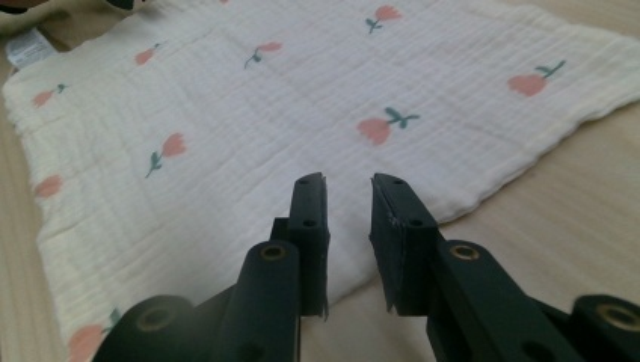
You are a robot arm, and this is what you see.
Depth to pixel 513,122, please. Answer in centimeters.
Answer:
14.6 centimeters
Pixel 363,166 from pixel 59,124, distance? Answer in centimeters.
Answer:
19.9 centimeters
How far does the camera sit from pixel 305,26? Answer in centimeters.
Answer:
21.0 centimeters
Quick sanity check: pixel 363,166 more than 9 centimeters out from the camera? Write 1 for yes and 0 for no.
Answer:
1
